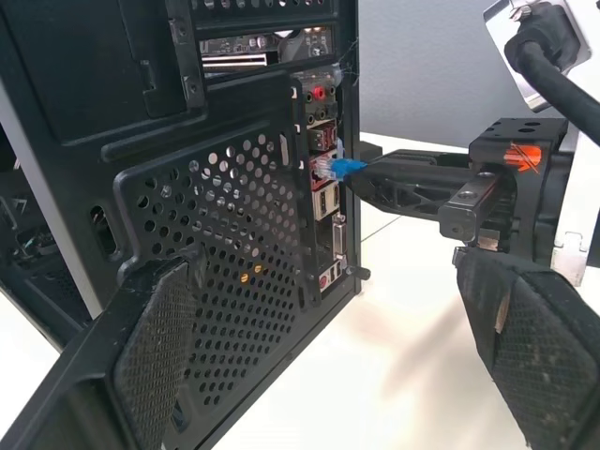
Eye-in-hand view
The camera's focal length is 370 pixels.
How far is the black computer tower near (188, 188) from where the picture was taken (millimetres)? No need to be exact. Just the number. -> 158
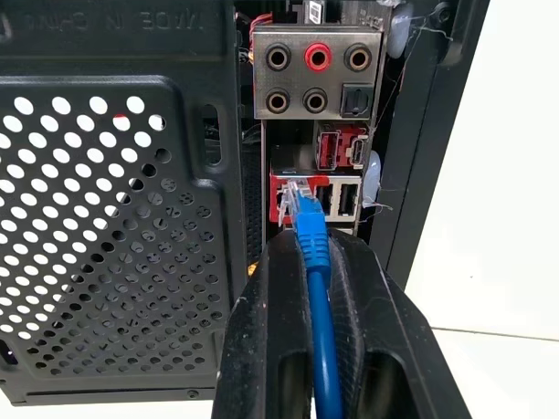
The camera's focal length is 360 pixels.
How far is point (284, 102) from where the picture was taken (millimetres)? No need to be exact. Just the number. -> 110
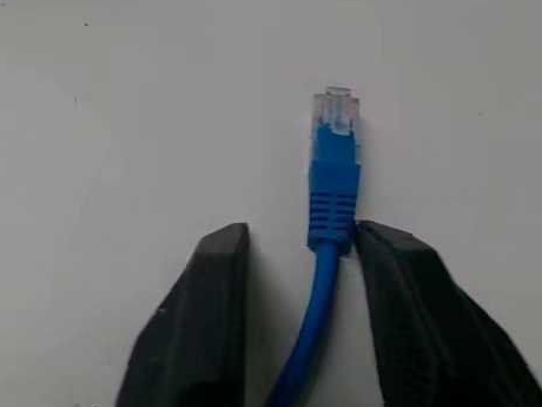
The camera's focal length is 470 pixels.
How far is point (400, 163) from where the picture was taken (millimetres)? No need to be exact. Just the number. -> 122
